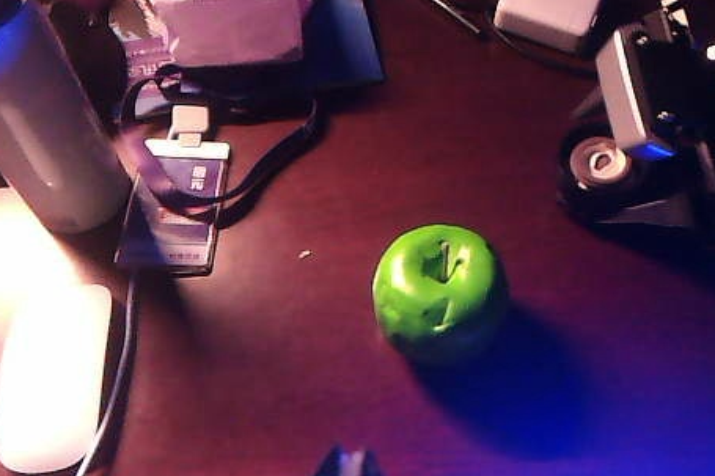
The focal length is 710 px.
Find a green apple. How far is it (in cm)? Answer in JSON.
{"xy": [440, 292], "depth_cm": 39.5}
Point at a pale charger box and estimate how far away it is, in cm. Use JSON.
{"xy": [550, 0], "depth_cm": 59.4}
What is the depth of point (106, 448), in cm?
41.0
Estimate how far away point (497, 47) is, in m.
0.604
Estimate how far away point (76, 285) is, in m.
0.467
